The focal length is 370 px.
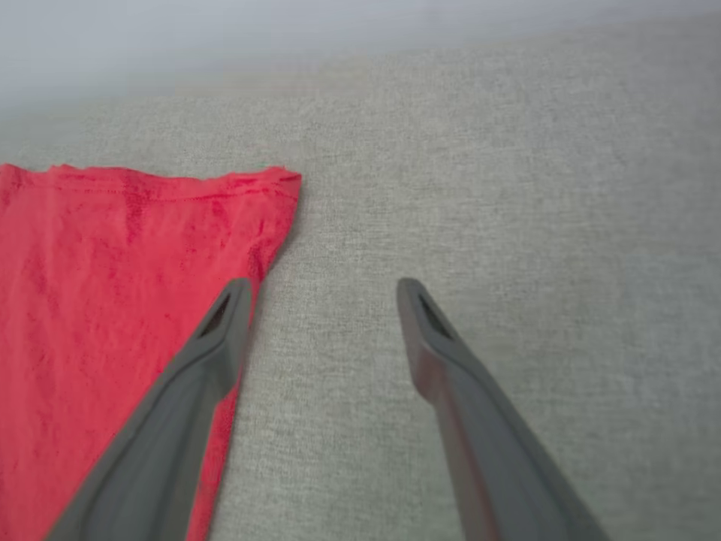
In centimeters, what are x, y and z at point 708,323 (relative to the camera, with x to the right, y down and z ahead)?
(13.8, 2.1, 15.5)

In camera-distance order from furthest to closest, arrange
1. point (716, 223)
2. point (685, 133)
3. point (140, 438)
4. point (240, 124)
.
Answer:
point (240, 124) > point (685, 133) > point (716, 223) > point (140, 438)

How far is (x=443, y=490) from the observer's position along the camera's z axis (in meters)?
0.14

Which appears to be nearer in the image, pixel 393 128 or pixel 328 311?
pixel 328 311

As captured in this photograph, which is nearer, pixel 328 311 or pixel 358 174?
pixel 328 311

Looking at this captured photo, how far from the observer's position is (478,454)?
0.07 m

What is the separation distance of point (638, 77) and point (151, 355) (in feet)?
0.99

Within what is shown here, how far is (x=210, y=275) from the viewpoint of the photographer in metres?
0.19

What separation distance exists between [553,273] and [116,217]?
242 mm

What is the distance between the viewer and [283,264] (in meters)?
0.18

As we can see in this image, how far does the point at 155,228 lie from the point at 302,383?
0.13m

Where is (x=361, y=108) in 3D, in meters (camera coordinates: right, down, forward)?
(0.000, -0.100, 0.225)

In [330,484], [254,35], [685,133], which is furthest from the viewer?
[254,35]

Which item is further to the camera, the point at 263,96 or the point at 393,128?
the point at 263,96

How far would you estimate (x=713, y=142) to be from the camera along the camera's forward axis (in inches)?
7.40

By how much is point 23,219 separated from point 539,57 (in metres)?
0.35

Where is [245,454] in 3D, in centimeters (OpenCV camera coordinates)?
(-5.0, 7.9, 15.3)

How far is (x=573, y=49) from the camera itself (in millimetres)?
227

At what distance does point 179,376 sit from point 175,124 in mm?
237

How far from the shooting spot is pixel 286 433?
154mm

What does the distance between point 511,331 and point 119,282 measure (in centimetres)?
20.3

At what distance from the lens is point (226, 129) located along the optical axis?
23.5 centimetres

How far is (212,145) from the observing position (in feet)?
0.75
